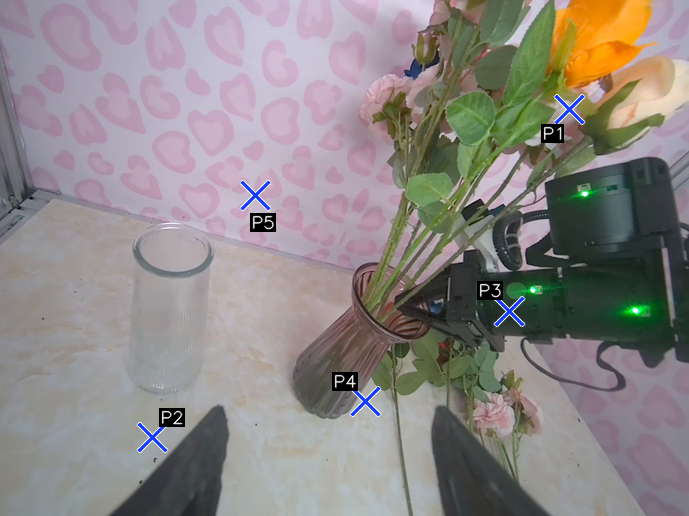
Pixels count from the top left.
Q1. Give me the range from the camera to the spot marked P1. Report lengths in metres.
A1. 0.247 m

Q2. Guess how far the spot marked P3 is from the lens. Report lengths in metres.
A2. 0.261 m

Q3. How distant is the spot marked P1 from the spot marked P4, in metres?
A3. 0.423 m

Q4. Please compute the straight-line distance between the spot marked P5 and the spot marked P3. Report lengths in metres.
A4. 0.469 m

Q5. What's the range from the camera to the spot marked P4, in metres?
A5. 0.466 m

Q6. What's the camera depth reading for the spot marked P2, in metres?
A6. 0.316 m

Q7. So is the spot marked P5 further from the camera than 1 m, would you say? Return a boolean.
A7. false

